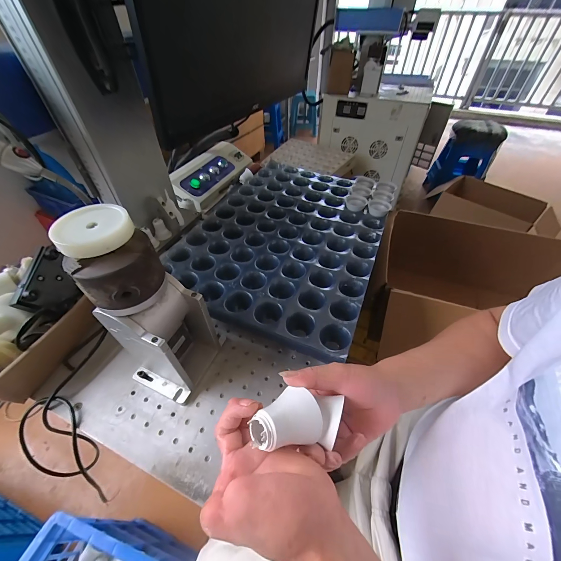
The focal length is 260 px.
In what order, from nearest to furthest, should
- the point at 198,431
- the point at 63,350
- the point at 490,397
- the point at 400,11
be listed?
the point at 490,397, the point at 198,431, the point at 63,350, the point at 400,11

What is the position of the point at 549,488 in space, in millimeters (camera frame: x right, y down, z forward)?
(209, 162, 201)

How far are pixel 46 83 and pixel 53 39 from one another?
0.056m

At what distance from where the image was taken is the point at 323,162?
1867mm

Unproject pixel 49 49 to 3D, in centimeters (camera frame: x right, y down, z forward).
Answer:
(-28.9, -28.8, 32.4)

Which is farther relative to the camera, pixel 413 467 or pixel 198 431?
pixel 198 431

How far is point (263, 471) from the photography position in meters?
0.204

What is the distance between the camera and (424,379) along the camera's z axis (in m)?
0.296

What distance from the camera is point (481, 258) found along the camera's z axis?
3.093ft

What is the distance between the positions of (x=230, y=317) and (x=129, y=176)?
32.6 centimetres

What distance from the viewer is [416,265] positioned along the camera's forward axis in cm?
102.8

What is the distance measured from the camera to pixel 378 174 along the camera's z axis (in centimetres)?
200.3

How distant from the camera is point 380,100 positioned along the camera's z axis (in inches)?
67.18

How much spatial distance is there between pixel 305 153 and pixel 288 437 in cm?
198.8

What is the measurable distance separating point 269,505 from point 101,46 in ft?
1.843

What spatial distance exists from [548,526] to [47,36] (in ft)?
2.269

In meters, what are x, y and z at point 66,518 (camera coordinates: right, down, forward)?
(-0.483, 0.537, 0.585)

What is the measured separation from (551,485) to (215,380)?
0.370 m

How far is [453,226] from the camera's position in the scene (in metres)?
0.890

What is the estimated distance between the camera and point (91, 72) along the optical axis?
36.9 cm

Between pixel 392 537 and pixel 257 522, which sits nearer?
pixel 257 522

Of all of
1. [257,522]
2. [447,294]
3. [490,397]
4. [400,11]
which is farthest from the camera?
[400,11]

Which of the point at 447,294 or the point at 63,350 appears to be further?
the point at 447,294
